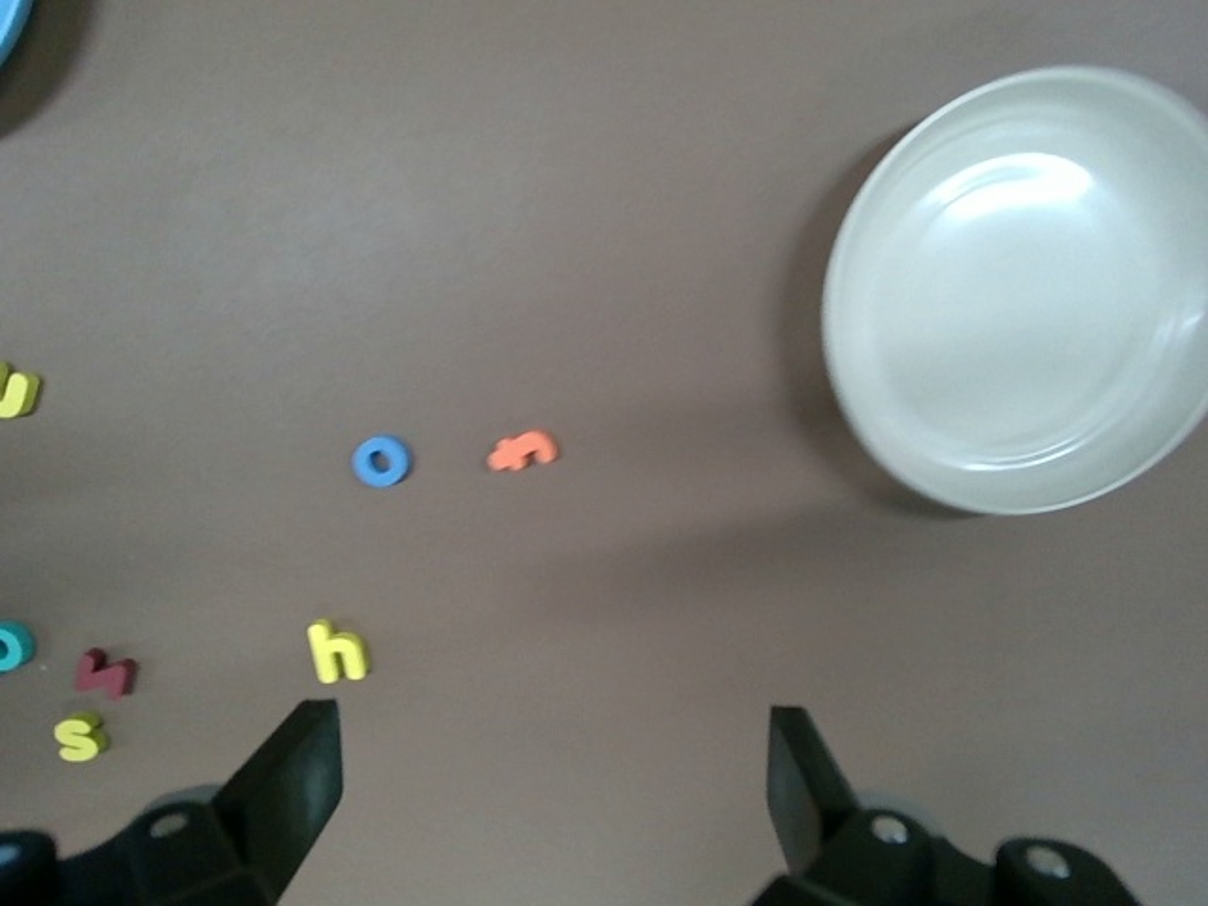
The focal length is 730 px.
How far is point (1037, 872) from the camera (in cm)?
9.3
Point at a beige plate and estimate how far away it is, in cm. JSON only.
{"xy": [1020, 284], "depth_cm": 34.8}
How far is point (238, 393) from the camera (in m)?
0.356
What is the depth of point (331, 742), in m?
0.144
